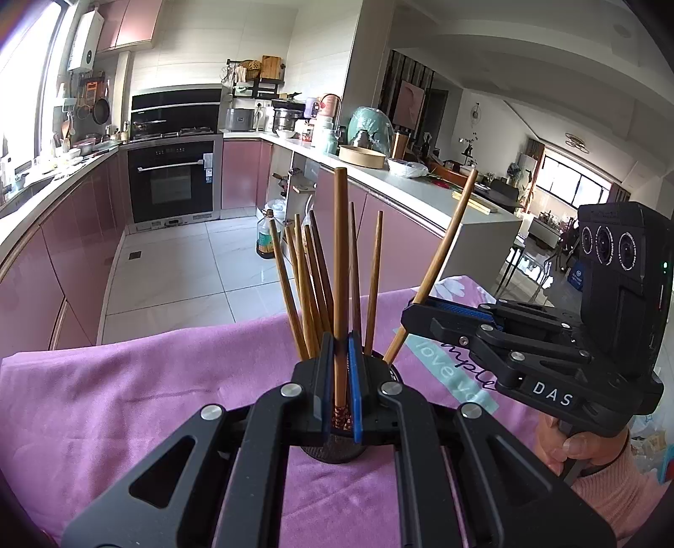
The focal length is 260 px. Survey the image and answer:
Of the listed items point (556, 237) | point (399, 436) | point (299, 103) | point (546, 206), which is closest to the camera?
point (399, 436)

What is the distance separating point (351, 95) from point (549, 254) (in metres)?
3.901

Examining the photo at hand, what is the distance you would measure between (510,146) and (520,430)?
20.307 feet

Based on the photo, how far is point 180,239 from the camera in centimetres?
177.7

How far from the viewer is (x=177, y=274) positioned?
1.463m

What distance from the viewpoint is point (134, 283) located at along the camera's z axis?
50.61 inches

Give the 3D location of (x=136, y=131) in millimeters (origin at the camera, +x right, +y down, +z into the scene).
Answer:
(-1673, -1168, 1406)

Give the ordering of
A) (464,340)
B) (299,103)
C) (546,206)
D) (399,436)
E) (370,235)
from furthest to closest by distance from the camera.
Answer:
(546,206) → (299,103) → (370,235) → (464,340) → (399,436)

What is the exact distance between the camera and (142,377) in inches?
9.42

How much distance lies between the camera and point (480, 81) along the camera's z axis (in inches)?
111.13

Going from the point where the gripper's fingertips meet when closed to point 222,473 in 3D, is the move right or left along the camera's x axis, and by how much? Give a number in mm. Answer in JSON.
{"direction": "left", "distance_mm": 33}

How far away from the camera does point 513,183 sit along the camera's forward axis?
14.709ft

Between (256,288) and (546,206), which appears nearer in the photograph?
(256,288)

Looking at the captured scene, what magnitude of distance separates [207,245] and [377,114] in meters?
1.521

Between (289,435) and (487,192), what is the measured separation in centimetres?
254.2

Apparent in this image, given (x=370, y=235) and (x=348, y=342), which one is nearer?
(x=348, y=342)

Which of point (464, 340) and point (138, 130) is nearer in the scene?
point (464, 340)

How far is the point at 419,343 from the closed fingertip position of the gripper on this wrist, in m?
0.313

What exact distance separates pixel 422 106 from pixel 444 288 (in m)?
3.695

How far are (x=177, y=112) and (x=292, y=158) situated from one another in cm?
135.0

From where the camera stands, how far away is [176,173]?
169.7 cm

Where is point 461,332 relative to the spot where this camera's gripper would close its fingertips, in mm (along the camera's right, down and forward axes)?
(77, 3, 18)

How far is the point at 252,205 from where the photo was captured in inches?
89.40

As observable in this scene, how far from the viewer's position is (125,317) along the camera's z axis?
1069mm

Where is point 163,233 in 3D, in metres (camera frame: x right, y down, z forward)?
(-1.467, -0.324, 1.791)

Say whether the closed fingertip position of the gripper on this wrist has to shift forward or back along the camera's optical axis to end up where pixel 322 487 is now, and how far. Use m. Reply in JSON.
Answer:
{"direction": "forward", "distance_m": 0.071}

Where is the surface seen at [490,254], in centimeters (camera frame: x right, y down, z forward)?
(62.7, -7.3, 94.4)
